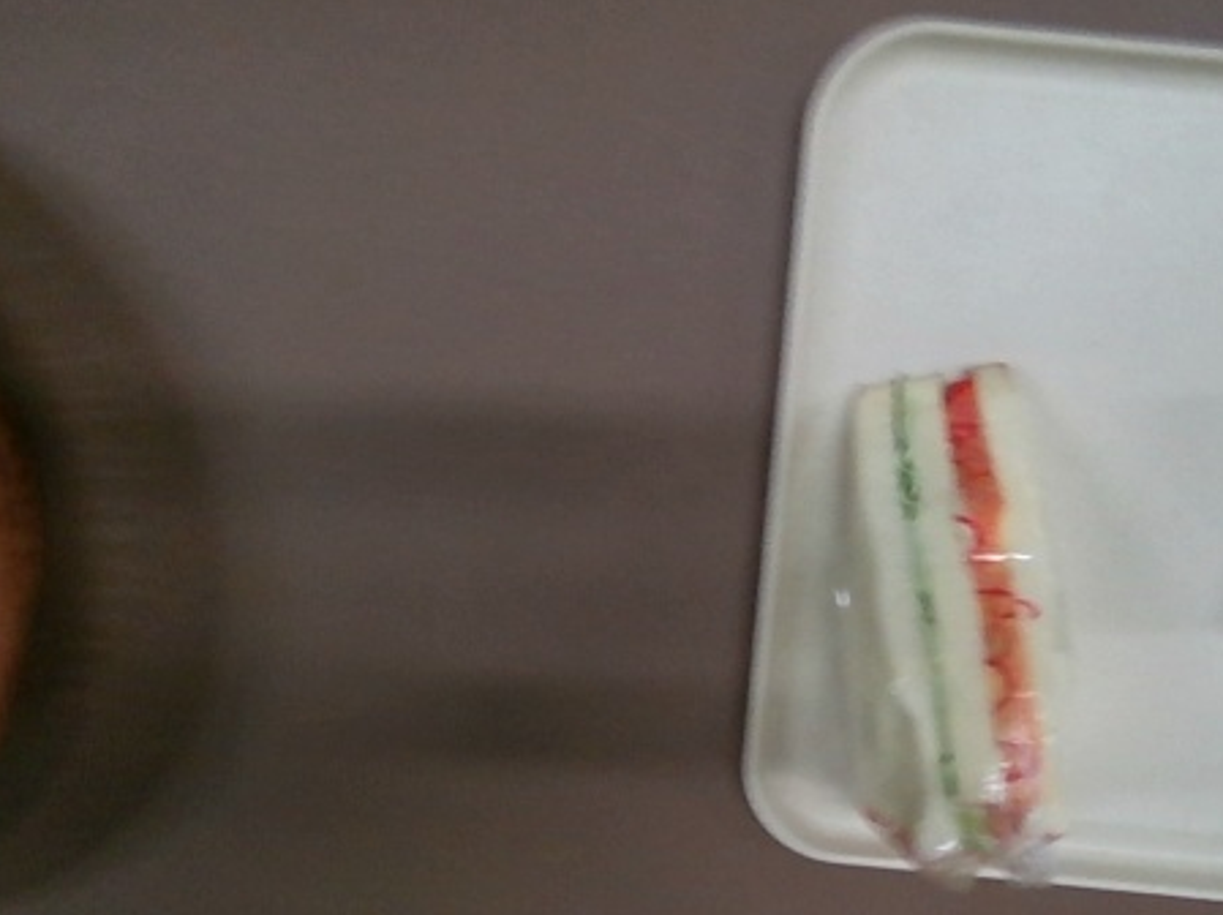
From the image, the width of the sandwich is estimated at 62 mm.
